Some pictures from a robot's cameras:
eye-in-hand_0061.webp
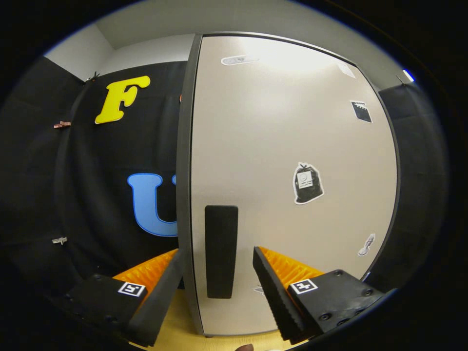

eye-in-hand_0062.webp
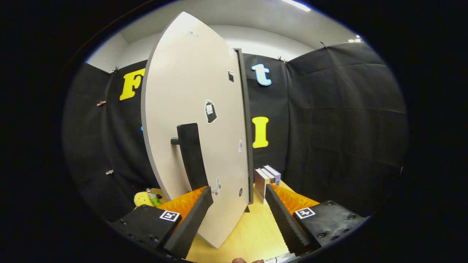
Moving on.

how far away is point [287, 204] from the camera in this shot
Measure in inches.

about 3.3 inches

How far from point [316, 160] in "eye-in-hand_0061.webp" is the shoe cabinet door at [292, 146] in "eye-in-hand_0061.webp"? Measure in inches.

about 1.5 inches

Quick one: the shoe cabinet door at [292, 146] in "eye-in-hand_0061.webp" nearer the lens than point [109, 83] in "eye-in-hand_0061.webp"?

yep

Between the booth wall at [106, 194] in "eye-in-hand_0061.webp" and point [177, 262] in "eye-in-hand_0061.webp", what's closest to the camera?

point [177, 262] in "eye-in-hand_0061.webp"

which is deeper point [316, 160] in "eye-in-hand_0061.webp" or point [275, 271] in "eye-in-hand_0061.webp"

point [316, 160] in "eye-in-hand_0061.webp"

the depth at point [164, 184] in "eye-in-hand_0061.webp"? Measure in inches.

about 23.3 inches

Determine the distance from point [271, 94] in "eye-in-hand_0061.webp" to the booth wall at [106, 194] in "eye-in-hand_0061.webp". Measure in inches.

about 29.5 inches

